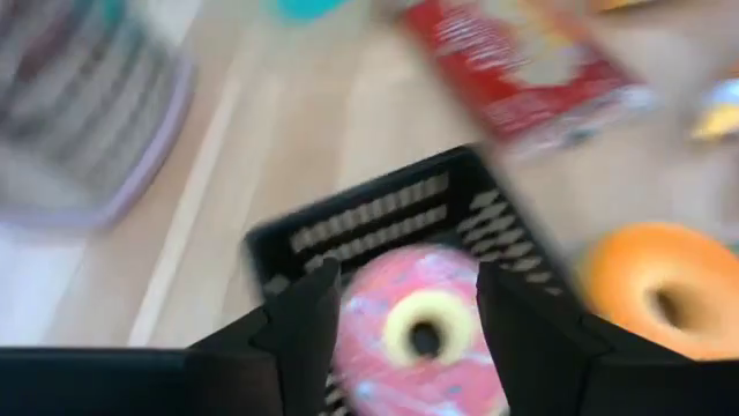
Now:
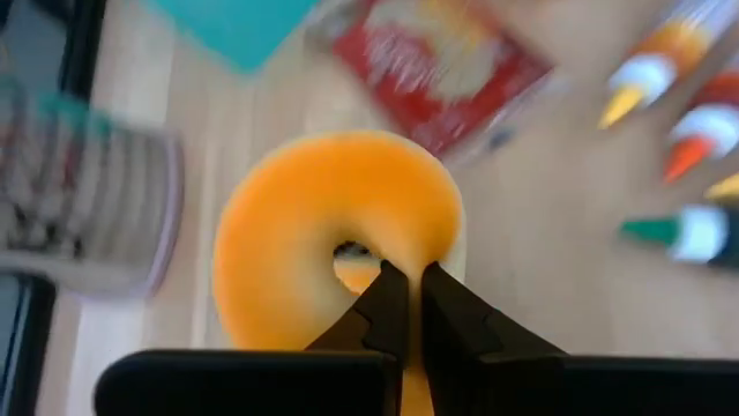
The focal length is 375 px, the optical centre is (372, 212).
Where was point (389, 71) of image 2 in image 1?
[462, 48]
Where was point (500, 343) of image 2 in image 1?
on the gripper
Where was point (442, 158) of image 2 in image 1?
[515, 140]
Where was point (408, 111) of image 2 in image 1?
[482, 87]
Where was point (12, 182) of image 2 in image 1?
out of view
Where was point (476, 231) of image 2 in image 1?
[547, 229]
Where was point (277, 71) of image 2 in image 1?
[329, 30]
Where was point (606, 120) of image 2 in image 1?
[709, 133]
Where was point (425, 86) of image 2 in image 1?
[503, 69]
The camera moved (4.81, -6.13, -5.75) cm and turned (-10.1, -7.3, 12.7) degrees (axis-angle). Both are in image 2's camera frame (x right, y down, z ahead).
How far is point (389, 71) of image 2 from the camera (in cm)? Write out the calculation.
Match in image 1: (462, 48)
Lens distortion: small
Without the rotation = (462, 48) rotated by (10.1, 7.3, -12.7) degrees = (474, -71)
Disparity in y = -71 - 71 = -142 px
Pixels from centre = -71 - 212 = -283 px
Depth = (focal length × move down - pixels from centre × move ahead) / disparity = (375 × (-6.13) - (-283) × (-5.75)) / (-142) = (-2298.75 - 1627.25) / (-142) = -3926 / (-142) = 27.6 cm
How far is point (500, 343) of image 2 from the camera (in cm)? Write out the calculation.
Match in image 1: it moves with the camera, so can't triangulate
Estimated depth ≈ 6.1 cm
